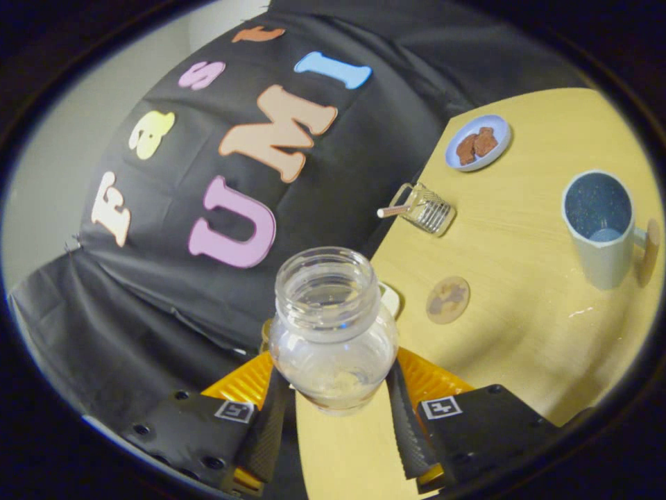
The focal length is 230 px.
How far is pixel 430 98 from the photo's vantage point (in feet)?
2.274

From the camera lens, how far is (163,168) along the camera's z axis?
662 millimetres

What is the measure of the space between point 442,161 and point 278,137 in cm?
55.5

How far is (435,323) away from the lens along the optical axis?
31.2 centimetres

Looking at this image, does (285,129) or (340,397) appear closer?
(340,397)

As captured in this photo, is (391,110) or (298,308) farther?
(391,110)

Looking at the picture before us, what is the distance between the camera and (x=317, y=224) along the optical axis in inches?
30.31

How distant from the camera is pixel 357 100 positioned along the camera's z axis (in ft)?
2.254

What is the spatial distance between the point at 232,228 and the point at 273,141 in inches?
14.93

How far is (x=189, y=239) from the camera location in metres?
0.732

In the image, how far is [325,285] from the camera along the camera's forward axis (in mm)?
95

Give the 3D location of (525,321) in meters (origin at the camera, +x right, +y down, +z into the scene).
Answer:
(0.225, 0.093, 0.181)

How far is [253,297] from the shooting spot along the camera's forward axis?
2.606 feet

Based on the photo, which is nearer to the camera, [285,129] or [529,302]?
[529,302]

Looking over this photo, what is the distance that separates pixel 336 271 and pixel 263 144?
0.781m

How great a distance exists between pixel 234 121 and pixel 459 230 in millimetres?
843

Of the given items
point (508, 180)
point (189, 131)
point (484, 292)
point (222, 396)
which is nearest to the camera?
point (222, 396)

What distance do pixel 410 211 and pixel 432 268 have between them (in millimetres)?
129

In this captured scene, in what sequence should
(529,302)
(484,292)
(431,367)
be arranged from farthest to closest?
1. (484,292)
2. (529,302)
3. (431,367)

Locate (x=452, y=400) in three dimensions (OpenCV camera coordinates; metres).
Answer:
(0.046, 0.067, 0.061)

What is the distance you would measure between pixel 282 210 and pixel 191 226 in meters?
0.355

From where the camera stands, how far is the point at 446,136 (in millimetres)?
662

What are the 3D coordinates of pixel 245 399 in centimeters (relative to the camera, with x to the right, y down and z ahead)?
(-4.0, 7.5, 7.4)
